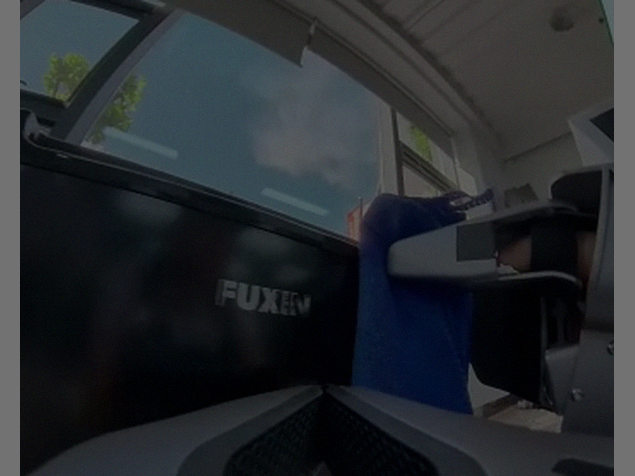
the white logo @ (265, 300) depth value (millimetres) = 129
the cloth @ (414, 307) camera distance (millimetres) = 146
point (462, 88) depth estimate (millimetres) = 2384
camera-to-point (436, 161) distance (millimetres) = 2423
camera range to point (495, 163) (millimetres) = 2626
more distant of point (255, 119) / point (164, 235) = point (255, 119)
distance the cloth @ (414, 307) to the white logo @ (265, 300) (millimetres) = 87
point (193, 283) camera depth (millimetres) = 112
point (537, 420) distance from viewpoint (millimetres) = 1054
